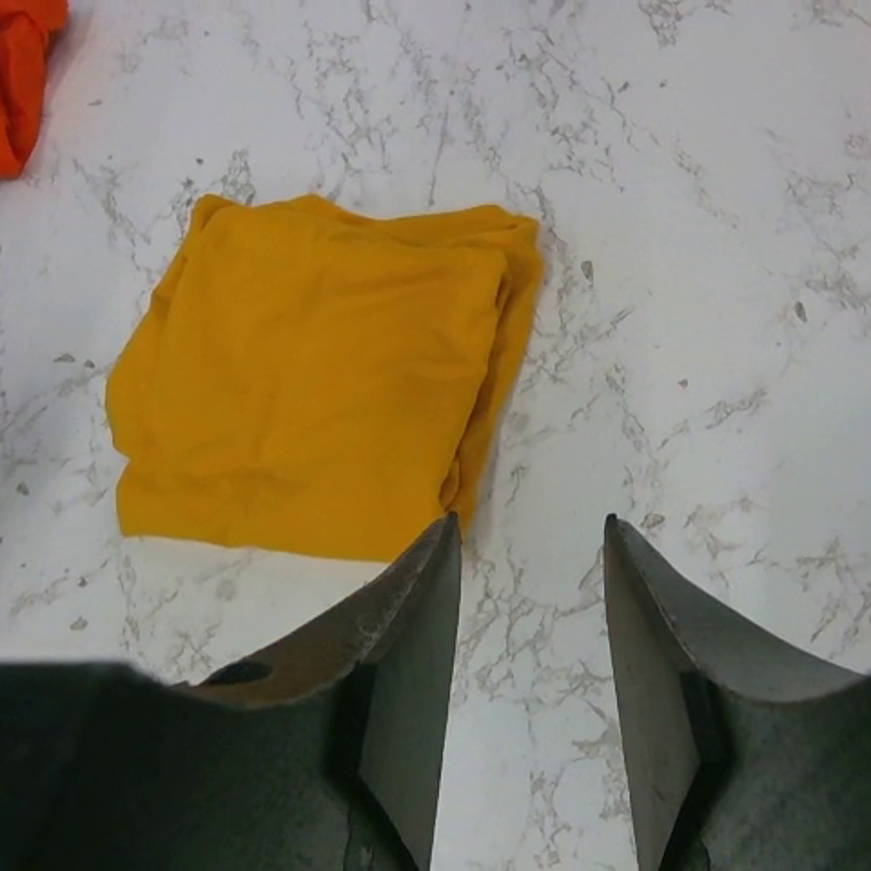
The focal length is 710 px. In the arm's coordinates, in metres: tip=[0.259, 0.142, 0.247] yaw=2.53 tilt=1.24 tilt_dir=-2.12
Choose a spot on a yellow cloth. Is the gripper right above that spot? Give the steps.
Yellow cloth: pixel (311, 381)
Where the gripper would land: (612, 638)
Offset right in the picture ≈ -0.165 m
Offset up in the picture ≈ 0.145 m
Picture right, in the arm's axes = (cos(yaw), sin(yaw)) = (cos(2.53), sin(2.53)) = (-0.819, 0.574)
Picture up, in the arm's axes = (-sin(yaw), cos(yaw)) = (-0.574, -0.819)
Move = offset right · picture right + offset up · picture up = -0.165 · (-0.819, 0.574) + 0.145 · (-0.574, -0.819) = (0.052, -0.213) m
Target = tip + move = (0.259, 0.142) + (0.052, -0.213) = (0.311, -0.071) m
Distance to move = √(0.052² + (-0.213)²) = 0.219 m
Lined up (within 0.02 m)? 0.219 ≥ 0.02, so no
